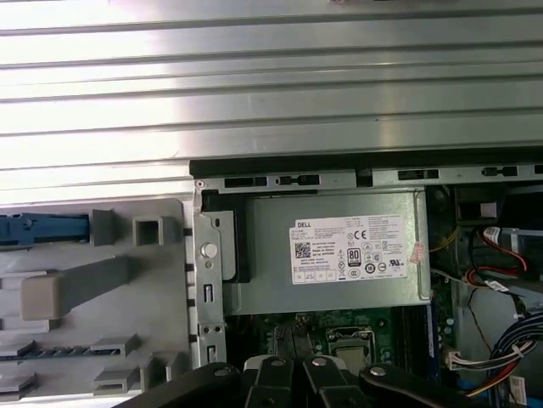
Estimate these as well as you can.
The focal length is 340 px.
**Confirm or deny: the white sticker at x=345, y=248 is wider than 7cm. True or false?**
False

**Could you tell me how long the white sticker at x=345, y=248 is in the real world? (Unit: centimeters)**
Tip to tip, the white sticker at x=345, y=248 measures about 8cm.

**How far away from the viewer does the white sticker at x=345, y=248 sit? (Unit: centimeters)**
From the lens, the white sticker at x=345, y=248 is about 22cm away.

